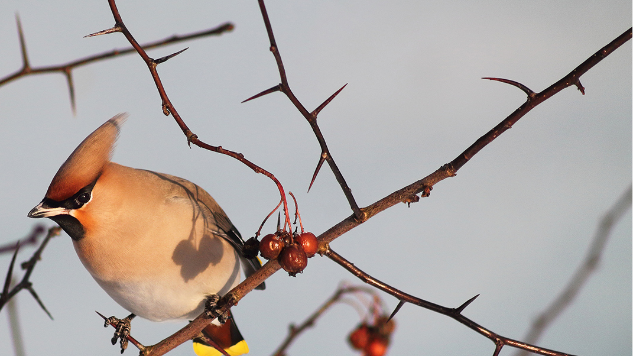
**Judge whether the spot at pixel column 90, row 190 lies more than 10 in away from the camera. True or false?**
true

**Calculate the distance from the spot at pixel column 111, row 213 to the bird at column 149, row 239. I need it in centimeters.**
2.4 cm

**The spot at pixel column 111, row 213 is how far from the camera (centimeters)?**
51.8 cm

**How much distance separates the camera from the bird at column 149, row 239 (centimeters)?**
51.3 cm

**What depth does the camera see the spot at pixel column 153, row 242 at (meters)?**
0.513 m

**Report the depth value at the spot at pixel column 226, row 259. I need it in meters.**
0.534 m

